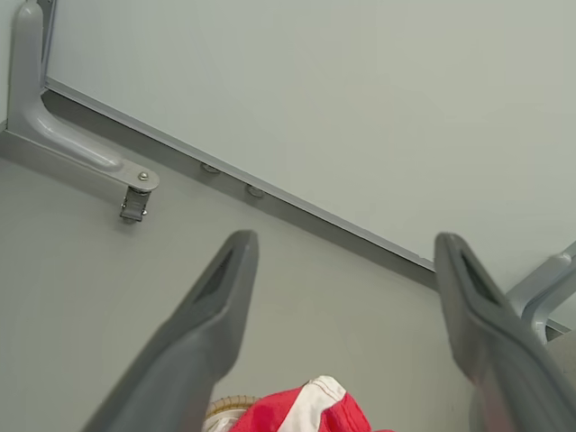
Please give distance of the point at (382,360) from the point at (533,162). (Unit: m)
0.415
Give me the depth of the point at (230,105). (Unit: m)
0.707
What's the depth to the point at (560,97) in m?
0.619
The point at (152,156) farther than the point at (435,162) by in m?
0.111
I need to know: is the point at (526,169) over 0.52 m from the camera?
yes
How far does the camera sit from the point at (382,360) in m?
0.730
